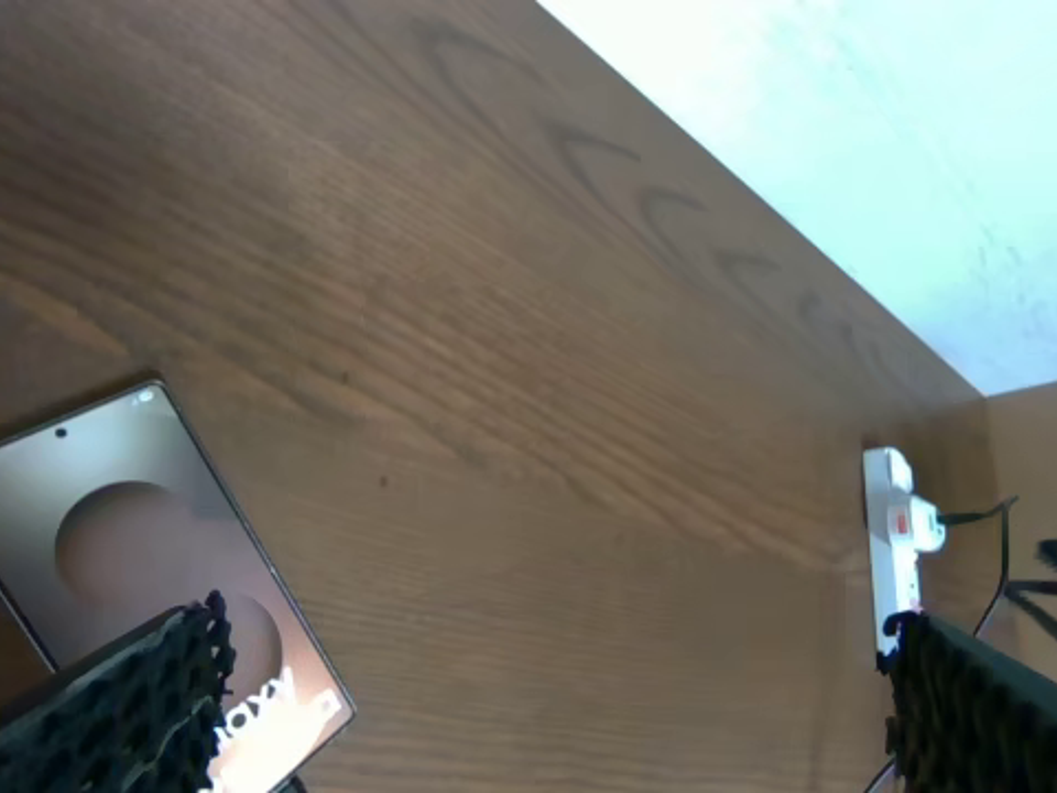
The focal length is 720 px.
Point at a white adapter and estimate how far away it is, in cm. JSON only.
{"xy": [906, 527], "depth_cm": 68.2}
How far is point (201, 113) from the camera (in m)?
0.32
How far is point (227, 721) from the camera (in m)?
0.27
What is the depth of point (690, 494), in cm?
51.8
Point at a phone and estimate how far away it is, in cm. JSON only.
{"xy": [93, 509], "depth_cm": 25.2}
